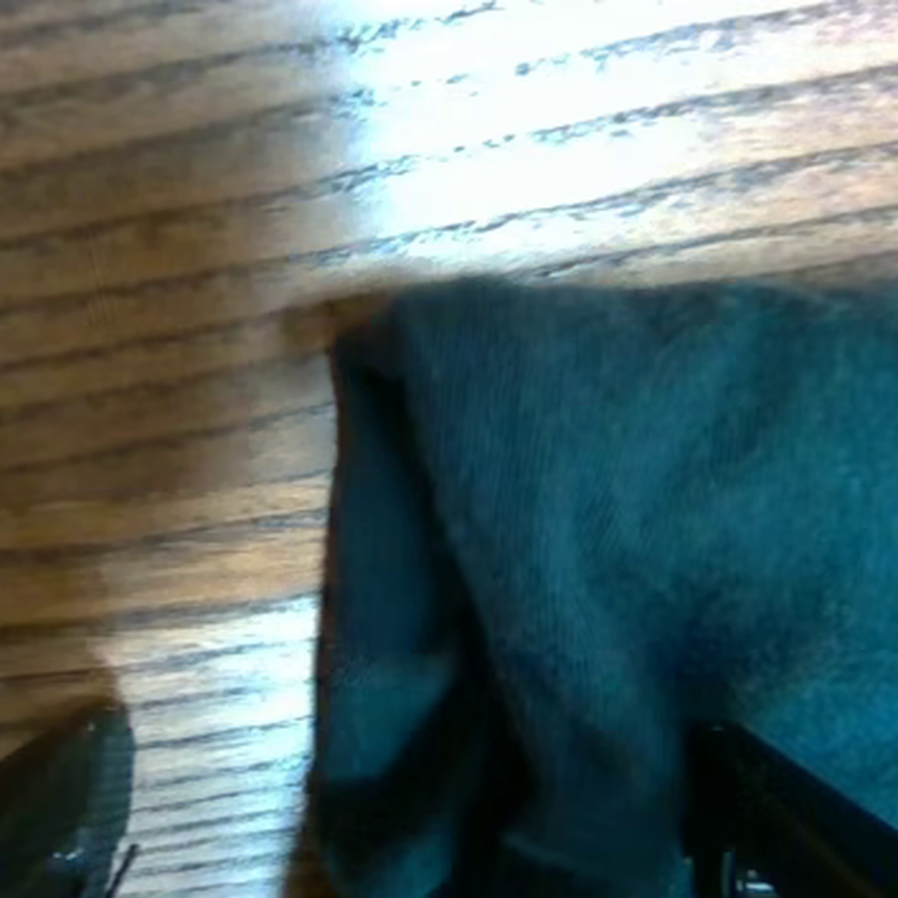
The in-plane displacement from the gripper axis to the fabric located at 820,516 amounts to 47 mm to the right and 25 mm up.
